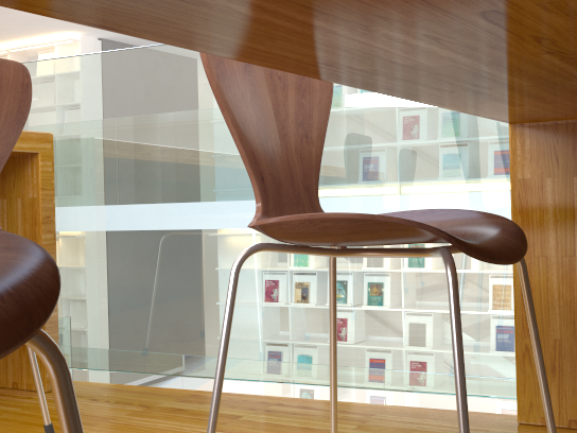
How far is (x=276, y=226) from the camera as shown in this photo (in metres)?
1.18

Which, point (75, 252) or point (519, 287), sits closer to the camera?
point (519, 287)

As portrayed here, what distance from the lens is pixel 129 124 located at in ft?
7.18

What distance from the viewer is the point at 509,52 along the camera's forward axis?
95 cm

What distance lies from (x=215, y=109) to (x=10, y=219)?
562 mm

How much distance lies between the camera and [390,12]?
0.73 m

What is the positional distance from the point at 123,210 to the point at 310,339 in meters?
0.55

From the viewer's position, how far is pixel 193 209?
2.13 m

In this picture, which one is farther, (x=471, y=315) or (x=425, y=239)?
(x=471, y=315)

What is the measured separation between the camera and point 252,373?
207 centimetres

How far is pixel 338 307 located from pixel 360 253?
0.70 metres

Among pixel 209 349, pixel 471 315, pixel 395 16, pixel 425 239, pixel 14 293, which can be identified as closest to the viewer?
pixel 14 293

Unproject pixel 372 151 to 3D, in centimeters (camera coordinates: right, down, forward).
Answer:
(17, -13, 196)

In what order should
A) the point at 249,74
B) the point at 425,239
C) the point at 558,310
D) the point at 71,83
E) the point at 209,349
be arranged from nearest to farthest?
the point at 425,239, the point at 249,74, the point at 558,310, the point at 209,349, the point at 71,83

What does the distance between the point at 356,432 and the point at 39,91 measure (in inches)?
45.8

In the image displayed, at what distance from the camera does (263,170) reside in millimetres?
1307

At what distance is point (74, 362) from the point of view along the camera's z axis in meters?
2.27

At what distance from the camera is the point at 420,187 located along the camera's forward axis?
1919 mm

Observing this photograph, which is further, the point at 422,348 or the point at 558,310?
the point at 422,348

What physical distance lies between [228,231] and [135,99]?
1.29 ft

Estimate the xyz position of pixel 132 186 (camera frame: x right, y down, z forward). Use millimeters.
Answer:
(-368, -71, 2191)

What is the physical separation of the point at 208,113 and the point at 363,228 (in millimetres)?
1042

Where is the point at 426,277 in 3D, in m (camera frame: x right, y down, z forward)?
(0.27, 0.12, 1.92)
